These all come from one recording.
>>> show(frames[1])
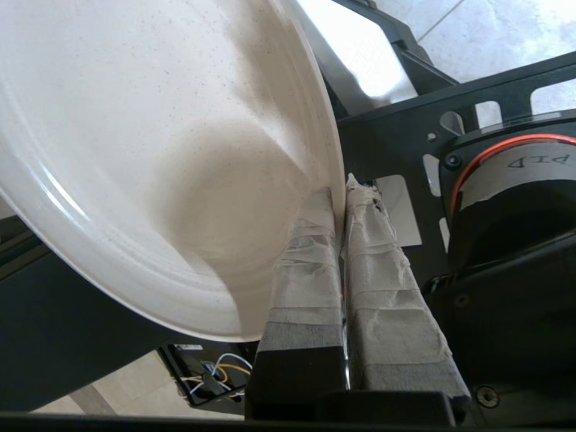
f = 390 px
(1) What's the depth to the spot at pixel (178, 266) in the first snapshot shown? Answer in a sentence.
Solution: From the lens, the spot at pixel (178, 266) in the first snapshot shown is about 22.4 cm away.
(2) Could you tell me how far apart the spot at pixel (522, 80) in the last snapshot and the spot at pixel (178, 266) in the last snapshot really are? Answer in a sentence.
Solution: The spot at pixel (178, 266) in the last snapshot lies at a distance from the spot at pixel (522, 80) in the last snapshot of about 21.9 cm.
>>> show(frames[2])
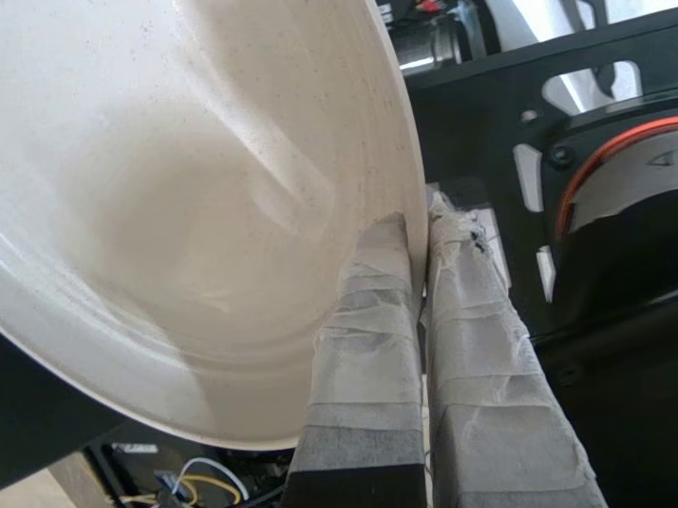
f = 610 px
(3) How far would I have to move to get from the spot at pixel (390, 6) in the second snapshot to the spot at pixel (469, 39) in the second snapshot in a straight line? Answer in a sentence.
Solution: The distance of the spot at pixel (390, 6) in the second snapshot from the spot at pixel (469, 39) in the second snapshot is about 11.6 cm.
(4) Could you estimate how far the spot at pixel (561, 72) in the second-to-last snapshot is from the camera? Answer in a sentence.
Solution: From the lens, the spot at pixel (561, 72) in the second-to-last snapshot is about 19.7 cm away.
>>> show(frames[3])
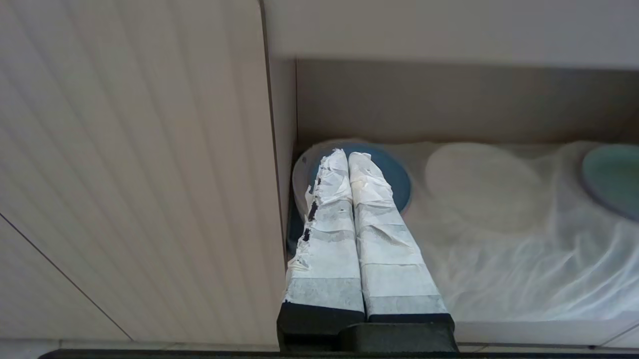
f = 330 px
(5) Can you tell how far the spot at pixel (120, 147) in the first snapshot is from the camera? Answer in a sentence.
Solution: Along the camera's viewing axis, the spot at pixel (120, 147) in the first snapshot is 21.1 cm out.
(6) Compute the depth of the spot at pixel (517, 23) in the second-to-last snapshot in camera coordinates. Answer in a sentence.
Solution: Looking through the camera, the spot at pixel (517, 23) in the second-to-last snapshot is about 78.4 cm away.
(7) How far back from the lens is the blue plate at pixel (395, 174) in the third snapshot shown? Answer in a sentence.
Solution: From the look of it, the blue plate at pixel (395, 174) in the third snapshot shown is 63.1 cm from the camera.
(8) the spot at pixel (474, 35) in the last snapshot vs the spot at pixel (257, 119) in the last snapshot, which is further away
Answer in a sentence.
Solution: Of the spot at pixel (474, 35) in the last snapshot and the spot at pixel (257, 119) in the last snapshot, the camera is farther from the spot at pixel (257, 119) in the last snapshot.
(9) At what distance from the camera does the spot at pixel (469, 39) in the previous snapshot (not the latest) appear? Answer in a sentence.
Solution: In camera coordinates, the spot at pixel (469, 39) in the previous snapshot (not the latest) has a depth of 82.0 cm.
